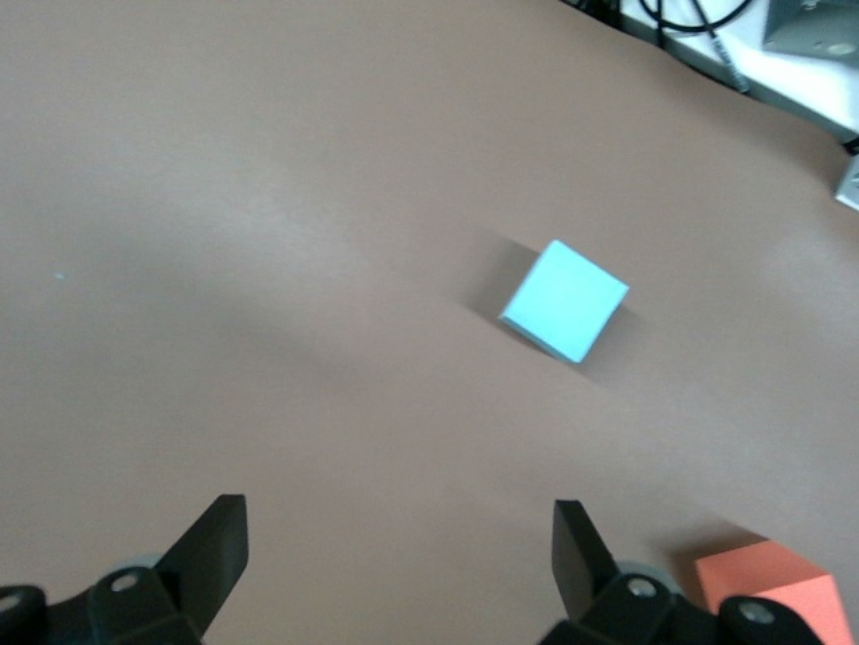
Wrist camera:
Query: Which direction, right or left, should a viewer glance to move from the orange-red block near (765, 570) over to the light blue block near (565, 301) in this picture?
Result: left
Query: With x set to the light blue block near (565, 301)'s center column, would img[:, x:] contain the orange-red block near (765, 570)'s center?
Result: yes
